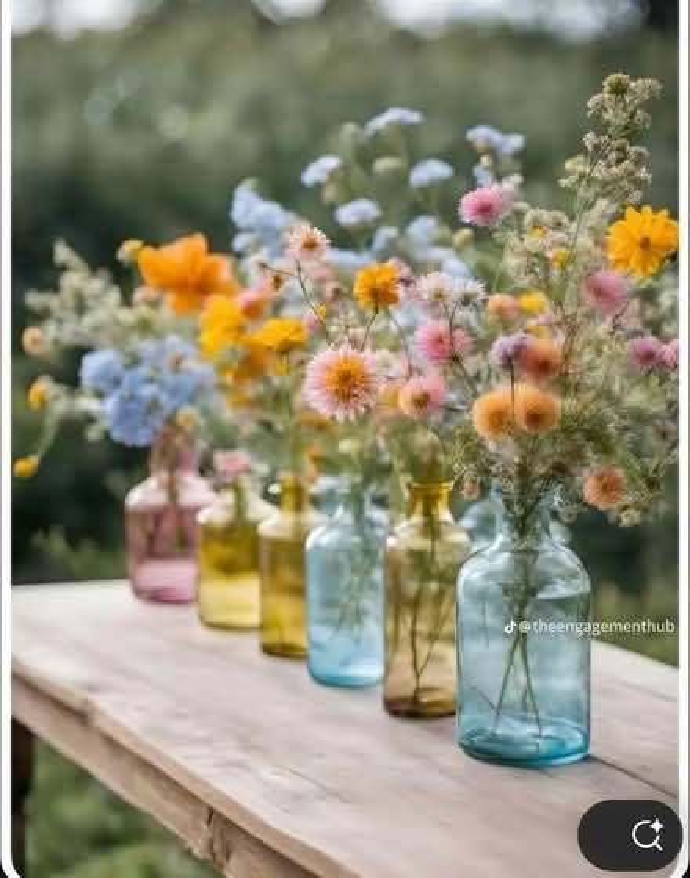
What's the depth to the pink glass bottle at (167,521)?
1.64 metres.
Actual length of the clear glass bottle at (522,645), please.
0.16 metres.
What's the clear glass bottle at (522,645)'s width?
0.07 metres.
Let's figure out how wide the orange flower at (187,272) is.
0.07 metres.
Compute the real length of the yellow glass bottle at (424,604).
0.14 metres.
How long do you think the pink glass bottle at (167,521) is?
0.14 metres.
